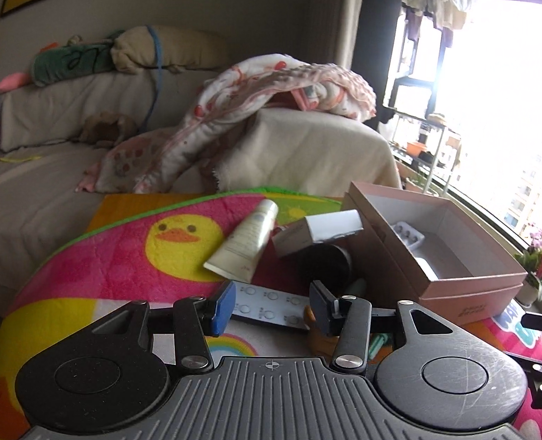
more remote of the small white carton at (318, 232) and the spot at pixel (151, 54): the spot at pixel (151, 54)
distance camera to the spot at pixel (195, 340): 6.9 centimetres
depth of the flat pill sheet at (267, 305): 20.5 centimetres
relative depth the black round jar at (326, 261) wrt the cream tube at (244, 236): -5.1 centimetres
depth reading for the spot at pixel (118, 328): 7.4 centimetres
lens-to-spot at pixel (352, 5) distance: 55.9 centimetres
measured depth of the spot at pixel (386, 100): 282.5 centimetres
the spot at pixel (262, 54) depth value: 93.9 centimetres
